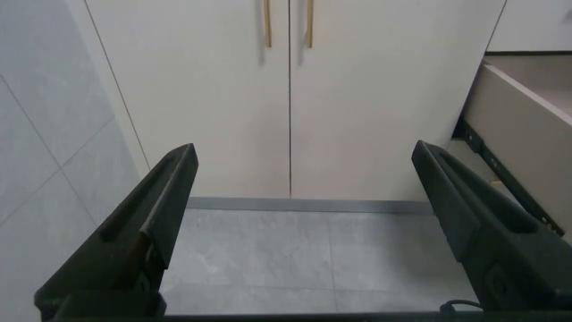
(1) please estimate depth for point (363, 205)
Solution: Looks like 91.0 cm.
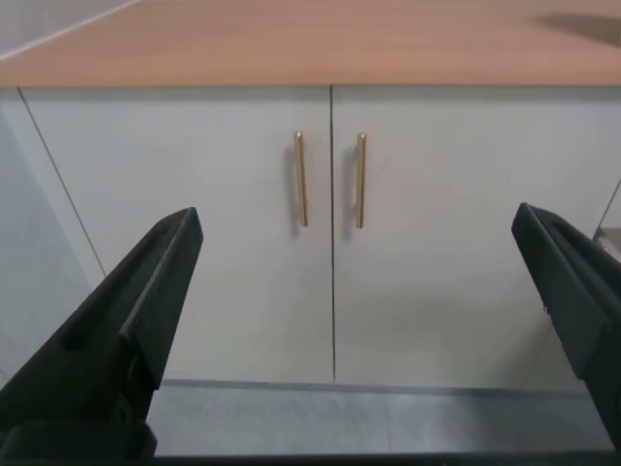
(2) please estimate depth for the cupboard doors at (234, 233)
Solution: Looks like 62.2 cm.
